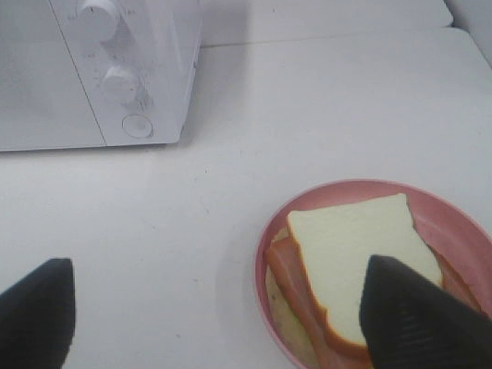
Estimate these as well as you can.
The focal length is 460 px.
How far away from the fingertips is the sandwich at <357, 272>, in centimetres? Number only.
28.8

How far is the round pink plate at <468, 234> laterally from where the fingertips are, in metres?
right 0.228

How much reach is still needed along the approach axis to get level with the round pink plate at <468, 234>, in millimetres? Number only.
261

